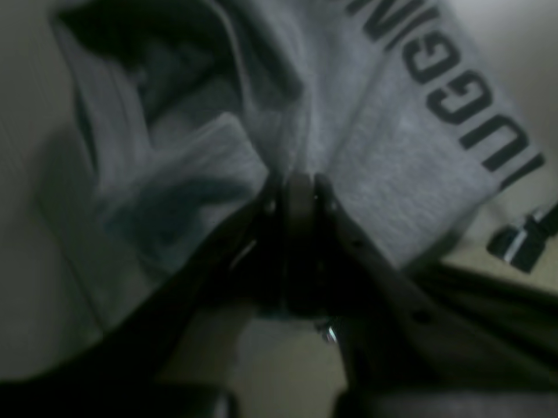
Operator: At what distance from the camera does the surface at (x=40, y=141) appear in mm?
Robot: Roughly 236 mm.
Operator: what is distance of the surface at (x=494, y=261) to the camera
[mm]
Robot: It's 190 mm away.
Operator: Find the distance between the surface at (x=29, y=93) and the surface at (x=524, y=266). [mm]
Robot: 360 mm or so.
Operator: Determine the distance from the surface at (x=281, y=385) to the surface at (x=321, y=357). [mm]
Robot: I'd say 31 mm.
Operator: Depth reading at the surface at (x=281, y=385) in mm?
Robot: It's 201 mm away.
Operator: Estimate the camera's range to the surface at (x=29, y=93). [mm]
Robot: 240 mm or so.
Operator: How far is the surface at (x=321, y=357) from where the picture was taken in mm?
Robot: That's 198 mm.
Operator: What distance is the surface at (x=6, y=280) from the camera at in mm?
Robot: Depth: 234 mm.
